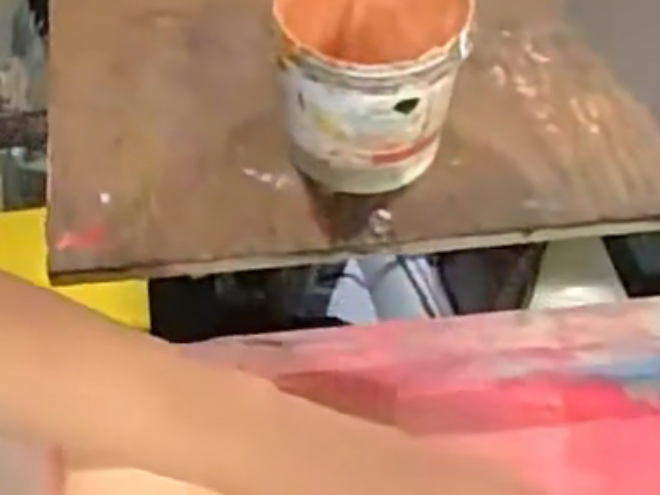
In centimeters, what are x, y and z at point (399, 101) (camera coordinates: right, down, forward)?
(4.1, -9.0, 66.6)

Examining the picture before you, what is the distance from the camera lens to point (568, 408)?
653 millimetres

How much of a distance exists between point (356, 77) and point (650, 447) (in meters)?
0.263

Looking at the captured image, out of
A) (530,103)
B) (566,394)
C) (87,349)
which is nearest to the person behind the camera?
(87,349)

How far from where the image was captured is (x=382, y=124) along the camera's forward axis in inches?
26.87

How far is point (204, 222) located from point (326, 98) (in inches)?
4.93

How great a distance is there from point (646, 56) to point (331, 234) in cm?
31.2

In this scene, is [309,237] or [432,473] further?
[309,237]

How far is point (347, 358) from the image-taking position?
0.619 meters

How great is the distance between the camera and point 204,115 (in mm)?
786

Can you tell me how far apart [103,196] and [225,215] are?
86 mm

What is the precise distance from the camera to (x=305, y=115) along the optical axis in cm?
68.8

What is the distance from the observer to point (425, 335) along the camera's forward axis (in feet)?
2.080

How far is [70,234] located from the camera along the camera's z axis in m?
0.696

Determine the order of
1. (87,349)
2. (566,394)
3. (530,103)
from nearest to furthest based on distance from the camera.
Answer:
(87,349), (566,394), (530,103)

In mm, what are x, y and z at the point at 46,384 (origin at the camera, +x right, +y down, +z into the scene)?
(-119, 57, 442)

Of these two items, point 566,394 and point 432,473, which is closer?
point 432,473

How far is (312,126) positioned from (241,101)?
0.112 meters

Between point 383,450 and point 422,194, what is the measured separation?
28.8 cm

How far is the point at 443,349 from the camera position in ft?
2.068

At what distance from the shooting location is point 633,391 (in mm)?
662

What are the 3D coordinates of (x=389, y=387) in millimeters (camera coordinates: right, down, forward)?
(30, 77, 622)
